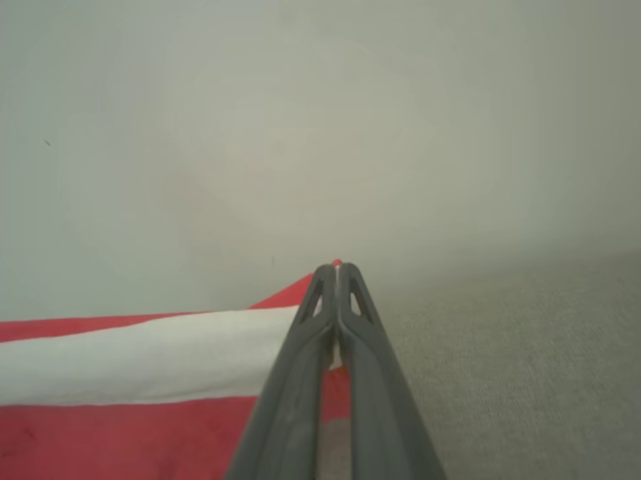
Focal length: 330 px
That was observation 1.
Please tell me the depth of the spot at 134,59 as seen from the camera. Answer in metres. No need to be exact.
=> 0.37
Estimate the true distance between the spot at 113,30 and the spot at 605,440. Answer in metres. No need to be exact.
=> 0.53
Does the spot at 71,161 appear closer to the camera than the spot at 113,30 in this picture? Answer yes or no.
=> No.
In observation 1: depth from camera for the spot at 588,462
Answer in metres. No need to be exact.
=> 0.14
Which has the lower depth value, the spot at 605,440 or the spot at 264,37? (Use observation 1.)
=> spot at 605,440
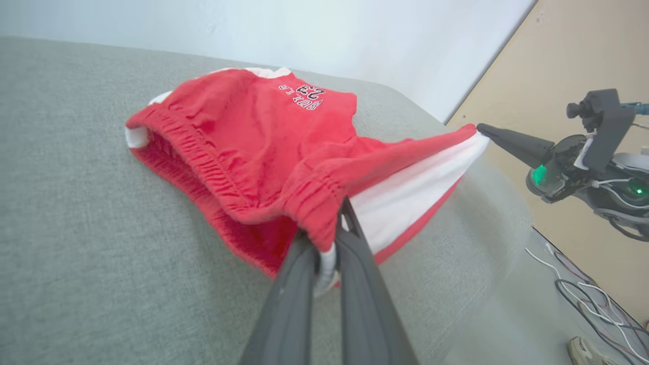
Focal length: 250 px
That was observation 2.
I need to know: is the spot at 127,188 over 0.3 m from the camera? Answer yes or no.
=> No.
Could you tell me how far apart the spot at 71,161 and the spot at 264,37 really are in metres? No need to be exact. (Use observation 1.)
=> 0.29
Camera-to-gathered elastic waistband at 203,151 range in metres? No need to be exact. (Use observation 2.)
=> 0.17
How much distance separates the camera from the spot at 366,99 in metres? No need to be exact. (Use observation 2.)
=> 0.52
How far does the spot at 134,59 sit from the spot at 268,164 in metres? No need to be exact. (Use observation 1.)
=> 0.17
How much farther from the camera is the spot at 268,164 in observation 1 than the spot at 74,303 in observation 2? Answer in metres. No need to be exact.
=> 0.28
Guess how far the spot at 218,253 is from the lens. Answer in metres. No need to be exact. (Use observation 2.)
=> 0.16
